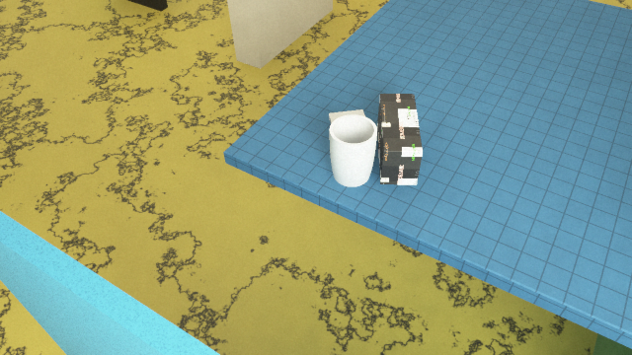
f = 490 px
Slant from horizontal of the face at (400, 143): 0 degrees
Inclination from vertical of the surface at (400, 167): 0 degrees
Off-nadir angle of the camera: 44 degrees
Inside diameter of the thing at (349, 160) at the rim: 0.06 m
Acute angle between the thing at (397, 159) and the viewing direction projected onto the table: 4 degrees
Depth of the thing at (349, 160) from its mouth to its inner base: 0.09 m
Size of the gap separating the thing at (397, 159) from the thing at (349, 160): 0.01 m
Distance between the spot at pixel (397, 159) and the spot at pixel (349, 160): 0.07 m
